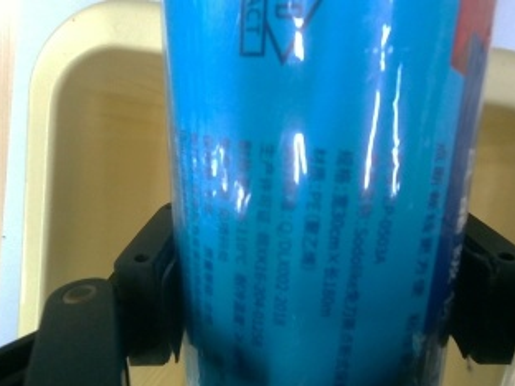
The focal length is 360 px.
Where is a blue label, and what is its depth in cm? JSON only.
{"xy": [322, 129], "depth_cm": 5.5}
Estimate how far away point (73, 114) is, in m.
0.116
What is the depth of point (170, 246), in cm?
8.0
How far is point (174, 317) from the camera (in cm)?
7.6
